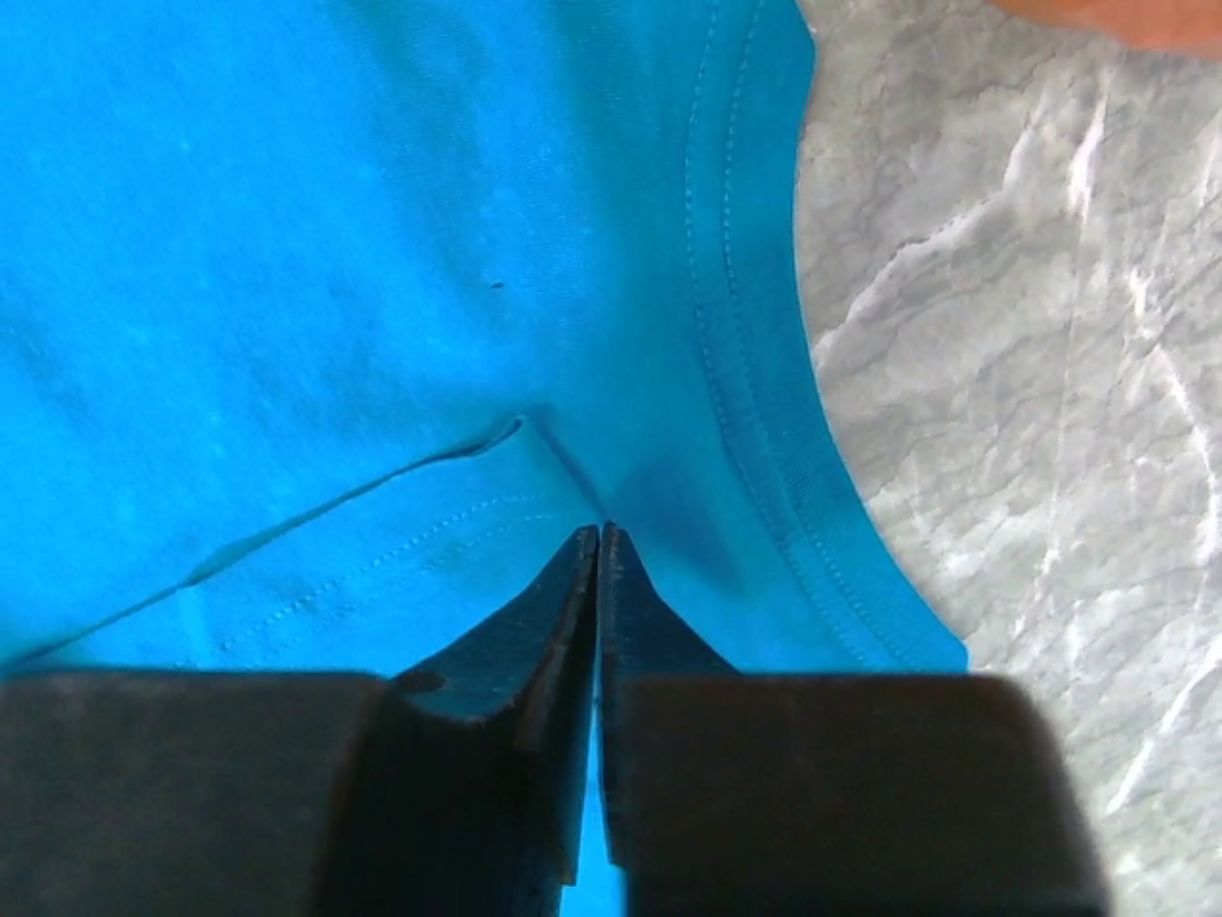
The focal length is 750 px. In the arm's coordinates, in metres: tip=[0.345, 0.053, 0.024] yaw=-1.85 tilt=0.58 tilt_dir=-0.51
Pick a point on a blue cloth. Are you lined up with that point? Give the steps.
Blue cloth: pixel (388, 295)
Where the gripper would land: (593, 524)
Gap right in the picture ≈ -0.037 m
Gap up in the picture ≈ 0.049 m
Picture right, in the arm's axes = (cos(yaw), sin(yaw)) = (cos(-1.85), sin(-1.85)) = (-0.276, -0.961)
Picture up, in the arm's axes = (-sin(yaw), cos(yaw)) = (0.961, -0.276)
Move = gap right × picture right + gap up × picture up = -0.037 × (-0.276, -0.961) + 0.049 × (0.961, -0.276) = (0.057, 0.022) m
New position = tip + move = (0.345, 0.053) + (0.057, 0.022) = (0.402, 0.075) m
Length of the move = √(0.057² + 0.022²) = 0.061 m
Lined up (within 0.02 m)? 0.061 ≥ 0.02, so no
